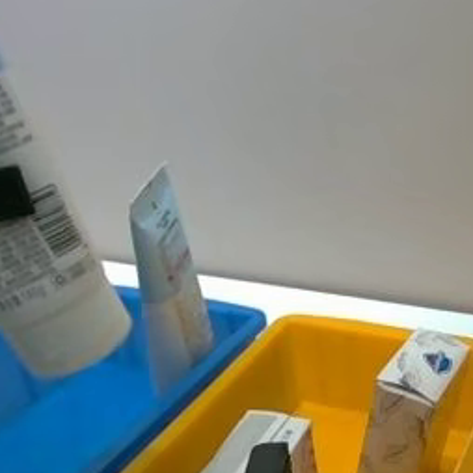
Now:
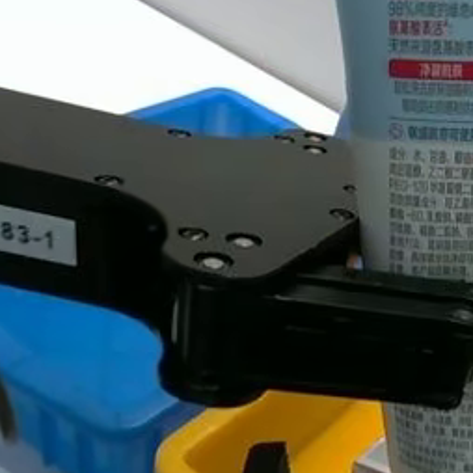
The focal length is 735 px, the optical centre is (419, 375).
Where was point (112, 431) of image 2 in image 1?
out of view
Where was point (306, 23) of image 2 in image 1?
[132, 213]
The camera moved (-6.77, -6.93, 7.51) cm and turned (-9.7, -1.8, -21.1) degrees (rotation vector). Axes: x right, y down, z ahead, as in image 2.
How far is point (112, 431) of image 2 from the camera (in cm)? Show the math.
Match in image 1: out of view, so can't triangulate
Depth ≈ 26.5 cm
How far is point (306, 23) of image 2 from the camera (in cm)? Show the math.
Match in image 1: (132, 213)
Lens distortion: small
Corrected for the turn = (132, 213) rotated by (9.7, 1.8, 21.1) degrees = (245, -15)
Disparity in x = 245 − 306 = -61 px
Pixels from centre = 245 − 419 = -174 px
Depth = (focal length × move right − pixels from centre × move ahead) / disparity = (735 × (-6.77) − (-174) × 7.51) / (-61) = (-4975.95 − (-1306.74)) / (-61) = -3669.21 / (-61) = 60.2 cm
